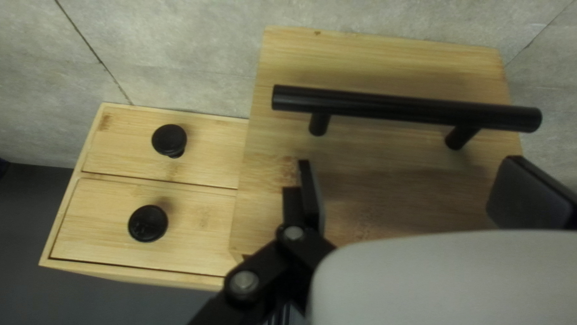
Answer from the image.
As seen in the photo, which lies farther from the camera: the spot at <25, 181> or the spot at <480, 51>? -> The spot at <25, 181>.
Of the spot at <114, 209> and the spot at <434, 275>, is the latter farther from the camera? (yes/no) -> No.
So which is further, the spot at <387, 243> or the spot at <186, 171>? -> The spot at <186, 171>.
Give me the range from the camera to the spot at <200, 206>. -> 29.1 cm.
